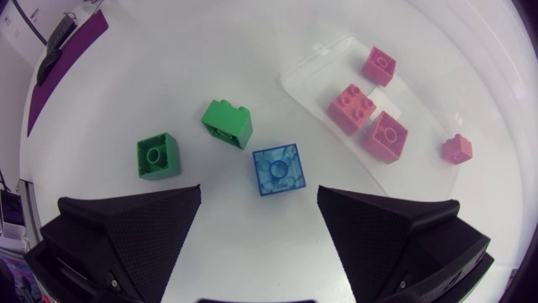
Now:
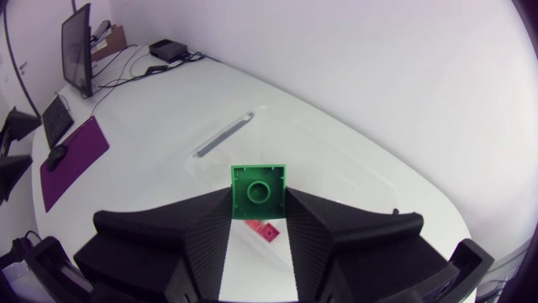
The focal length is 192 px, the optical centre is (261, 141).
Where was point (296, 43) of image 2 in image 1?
out of view
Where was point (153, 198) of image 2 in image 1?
[150, 69]
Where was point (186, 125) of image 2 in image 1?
out of view
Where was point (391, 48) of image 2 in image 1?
out of view
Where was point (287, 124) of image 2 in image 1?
out of view
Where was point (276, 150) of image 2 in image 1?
out of view
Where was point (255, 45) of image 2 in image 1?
out of view
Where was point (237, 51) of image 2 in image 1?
out of view
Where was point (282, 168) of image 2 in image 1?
moved
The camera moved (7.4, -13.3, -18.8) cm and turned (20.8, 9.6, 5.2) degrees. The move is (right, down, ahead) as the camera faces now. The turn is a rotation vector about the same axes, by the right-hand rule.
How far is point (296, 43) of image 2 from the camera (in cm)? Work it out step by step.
Match in image 1: out of view, so can't triangulate
Depth by eye ≈ 52.4 cm
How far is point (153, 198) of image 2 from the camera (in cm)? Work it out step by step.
Match in image 1: (150, 69)
Lens distortion: too large to triangulate
Depth by eye ≈ 37.3 cm
